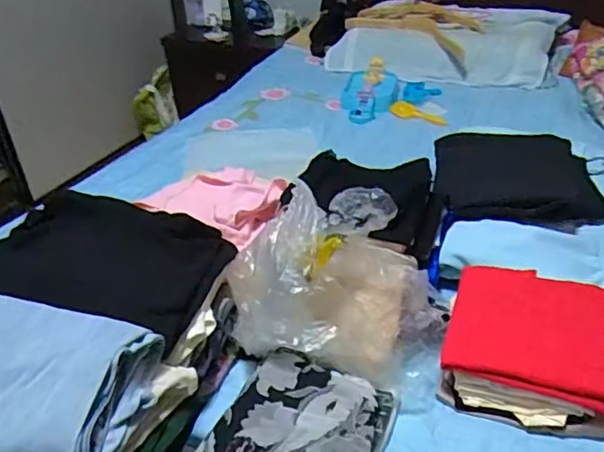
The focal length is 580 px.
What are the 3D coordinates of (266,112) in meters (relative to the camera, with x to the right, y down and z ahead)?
(-0.093, -0.300, 1.522)

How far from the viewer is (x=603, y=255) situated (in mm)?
878

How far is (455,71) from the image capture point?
164.6 centimetres

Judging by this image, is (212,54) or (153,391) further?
(212,54)

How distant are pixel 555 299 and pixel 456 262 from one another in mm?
160

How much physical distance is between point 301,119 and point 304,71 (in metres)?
0.341

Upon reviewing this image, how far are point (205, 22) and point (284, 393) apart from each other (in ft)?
6.302

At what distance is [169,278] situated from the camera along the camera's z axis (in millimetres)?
707

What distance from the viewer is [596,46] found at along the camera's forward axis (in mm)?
1577

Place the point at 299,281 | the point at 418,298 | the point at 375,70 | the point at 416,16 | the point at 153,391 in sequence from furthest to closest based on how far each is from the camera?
the point at 416,16 → the point at 375,70 → the point at 418,298 → the point at 299,281 → the point at 153,391

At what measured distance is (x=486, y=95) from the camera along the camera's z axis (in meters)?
1.570

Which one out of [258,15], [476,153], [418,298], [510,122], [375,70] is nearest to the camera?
[418,298]

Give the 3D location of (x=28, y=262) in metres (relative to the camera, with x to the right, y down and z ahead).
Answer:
(-0.311, 0.042, 0.666)

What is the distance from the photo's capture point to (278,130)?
144.4cm

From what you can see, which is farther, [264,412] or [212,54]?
[212,54]

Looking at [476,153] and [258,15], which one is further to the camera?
[258,15]

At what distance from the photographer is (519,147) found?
106.4 cm

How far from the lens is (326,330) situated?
672mm

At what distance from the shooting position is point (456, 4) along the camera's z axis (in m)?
1.886

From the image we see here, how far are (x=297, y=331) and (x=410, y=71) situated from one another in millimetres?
1192

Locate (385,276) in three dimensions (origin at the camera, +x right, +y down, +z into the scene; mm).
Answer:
(107, 65, 735)

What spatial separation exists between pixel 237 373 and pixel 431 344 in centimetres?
26.1

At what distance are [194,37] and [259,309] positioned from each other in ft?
6.130
